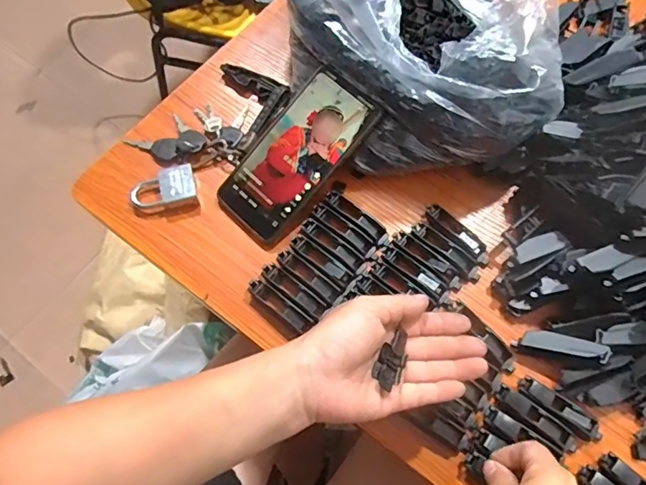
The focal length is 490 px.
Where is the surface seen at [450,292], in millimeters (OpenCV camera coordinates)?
(118, 46, 445)

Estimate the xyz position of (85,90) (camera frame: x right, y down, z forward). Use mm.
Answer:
(-631, -405, 1306)

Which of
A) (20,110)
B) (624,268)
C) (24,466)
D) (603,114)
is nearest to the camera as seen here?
(24,466)

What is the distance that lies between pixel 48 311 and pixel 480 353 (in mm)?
973

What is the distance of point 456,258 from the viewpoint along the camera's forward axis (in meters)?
0.45

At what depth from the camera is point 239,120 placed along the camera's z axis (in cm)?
51.4

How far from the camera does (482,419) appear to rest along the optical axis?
0.40 meters

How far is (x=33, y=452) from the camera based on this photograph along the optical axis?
0.961ft

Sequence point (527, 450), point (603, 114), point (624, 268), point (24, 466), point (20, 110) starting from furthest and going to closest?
point (20, 110) → point (603, 114) → point (624, 268) → point (527, 450) → point (24, 466)

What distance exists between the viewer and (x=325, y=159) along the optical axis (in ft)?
1.47

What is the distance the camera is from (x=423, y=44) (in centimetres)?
48.3

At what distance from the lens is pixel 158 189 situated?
1.575 ft

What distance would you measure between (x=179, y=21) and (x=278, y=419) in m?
0.88

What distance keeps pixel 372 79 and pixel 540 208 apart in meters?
0.20

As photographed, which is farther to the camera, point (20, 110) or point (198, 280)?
point (20, 110)

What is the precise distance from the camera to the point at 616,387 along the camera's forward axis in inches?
15.75

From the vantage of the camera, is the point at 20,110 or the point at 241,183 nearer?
the point at 241,183

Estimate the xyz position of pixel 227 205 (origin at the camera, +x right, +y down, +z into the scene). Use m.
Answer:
(-0.092, -0.036, 0.476)

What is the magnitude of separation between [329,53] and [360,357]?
0.28 meters

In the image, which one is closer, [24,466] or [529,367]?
[24,466]

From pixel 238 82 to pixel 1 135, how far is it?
1.06 meters

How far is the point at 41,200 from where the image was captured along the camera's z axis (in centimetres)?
128.7

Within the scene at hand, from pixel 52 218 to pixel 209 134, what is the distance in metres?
0.96
